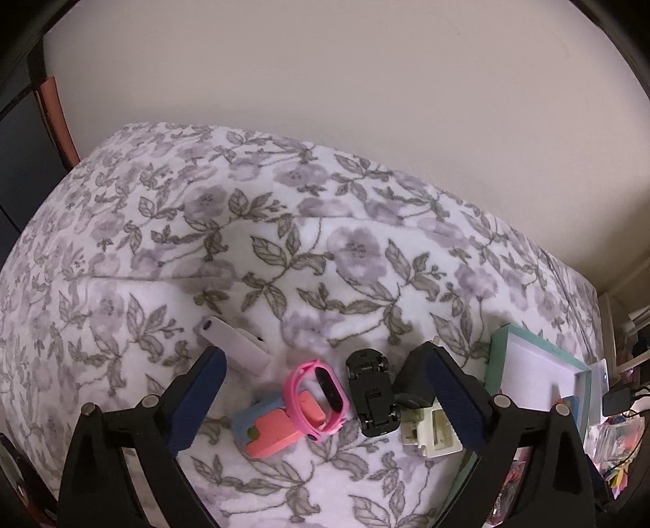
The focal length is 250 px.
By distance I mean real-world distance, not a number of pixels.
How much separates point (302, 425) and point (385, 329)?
12.0 centimetres

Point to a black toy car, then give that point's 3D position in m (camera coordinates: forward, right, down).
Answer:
[372,398], at (0.176, 0.038, 0.093)

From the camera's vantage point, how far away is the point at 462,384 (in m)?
0.08

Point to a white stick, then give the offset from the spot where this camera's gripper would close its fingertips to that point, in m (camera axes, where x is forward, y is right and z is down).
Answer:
(236, 345), offset (0.038, -0.063, 0.014)

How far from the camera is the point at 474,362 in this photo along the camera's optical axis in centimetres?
22.1

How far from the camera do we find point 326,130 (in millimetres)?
359

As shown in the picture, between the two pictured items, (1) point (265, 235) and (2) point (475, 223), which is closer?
(1) point (265, 235)

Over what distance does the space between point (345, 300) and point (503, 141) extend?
0.33m

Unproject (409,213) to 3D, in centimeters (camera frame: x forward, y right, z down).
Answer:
(31.1, 11.3, -8.7)

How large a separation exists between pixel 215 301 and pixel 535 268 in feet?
1.49

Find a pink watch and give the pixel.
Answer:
(319, 396)

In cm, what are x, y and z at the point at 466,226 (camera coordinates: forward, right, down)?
(31.5, 20.6, -7.7)

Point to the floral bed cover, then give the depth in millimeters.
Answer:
(252, 228), 274 millimeters

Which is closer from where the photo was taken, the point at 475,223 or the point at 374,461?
the point at 374,461

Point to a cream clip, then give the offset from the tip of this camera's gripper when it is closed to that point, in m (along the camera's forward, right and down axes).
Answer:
(431, 431), offset (0.031, 0.087, 0.088)

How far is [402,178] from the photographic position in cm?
35.0

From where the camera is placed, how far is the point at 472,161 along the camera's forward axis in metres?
0.31

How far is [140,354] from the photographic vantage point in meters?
0.19

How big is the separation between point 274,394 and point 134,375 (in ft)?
0.48

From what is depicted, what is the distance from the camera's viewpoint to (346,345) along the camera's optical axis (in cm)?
22.1

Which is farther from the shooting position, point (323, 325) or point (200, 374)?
point (323, 325)

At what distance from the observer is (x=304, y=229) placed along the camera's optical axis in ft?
0.89
